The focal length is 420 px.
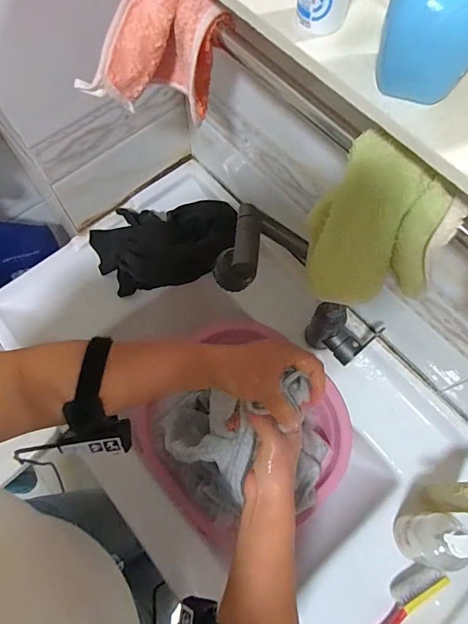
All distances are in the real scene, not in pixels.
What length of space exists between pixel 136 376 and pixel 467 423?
19.75 inches

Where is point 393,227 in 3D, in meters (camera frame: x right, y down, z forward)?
(0.130, -0.069, 0.339)

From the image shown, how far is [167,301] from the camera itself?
764mm

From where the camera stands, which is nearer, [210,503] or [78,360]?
[78,360]

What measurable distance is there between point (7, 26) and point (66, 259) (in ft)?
1.222

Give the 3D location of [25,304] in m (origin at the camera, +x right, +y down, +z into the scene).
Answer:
(-0.368, -0.012, 0.737)

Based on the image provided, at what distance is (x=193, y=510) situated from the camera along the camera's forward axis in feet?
2.155

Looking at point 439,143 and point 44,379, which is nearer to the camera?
point 439,143

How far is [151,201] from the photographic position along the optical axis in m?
0.804

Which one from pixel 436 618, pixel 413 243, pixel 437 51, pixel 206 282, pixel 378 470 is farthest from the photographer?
pixel 206 282

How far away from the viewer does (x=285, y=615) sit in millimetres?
363

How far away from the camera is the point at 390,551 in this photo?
59.9 cm

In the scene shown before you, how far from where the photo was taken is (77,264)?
0.764 metres

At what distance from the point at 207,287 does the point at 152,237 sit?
0.131 meters

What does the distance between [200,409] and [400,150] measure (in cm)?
53.3

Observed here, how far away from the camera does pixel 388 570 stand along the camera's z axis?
23.24 inches

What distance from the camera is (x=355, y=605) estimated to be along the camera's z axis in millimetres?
584

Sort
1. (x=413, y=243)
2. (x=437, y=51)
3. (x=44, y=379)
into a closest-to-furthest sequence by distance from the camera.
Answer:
1. (x=437, y=51)
2. (x=413, y=243)
3. (x=44, y=379)

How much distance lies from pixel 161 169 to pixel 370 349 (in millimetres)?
508

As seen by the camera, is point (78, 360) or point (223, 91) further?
point (223, 91)

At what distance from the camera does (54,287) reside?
754mm

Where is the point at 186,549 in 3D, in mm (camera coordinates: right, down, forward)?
(-63, 317, 556)

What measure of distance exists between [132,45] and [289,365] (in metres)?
0.361
